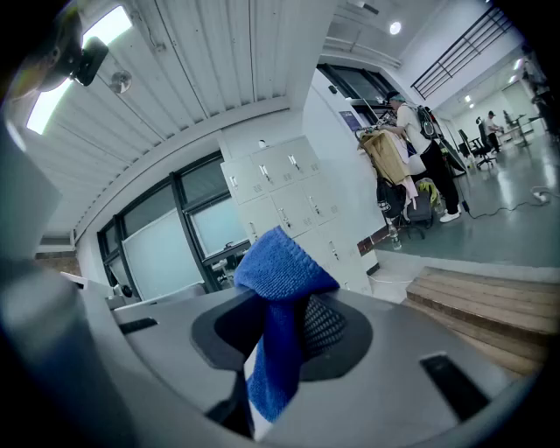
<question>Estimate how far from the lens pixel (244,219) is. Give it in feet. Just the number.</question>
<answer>3.6</answer>
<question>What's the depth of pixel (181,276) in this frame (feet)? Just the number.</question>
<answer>5.5</answer>
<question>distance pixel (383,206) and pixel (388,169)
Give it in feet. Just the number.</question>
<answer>1.8</answer>
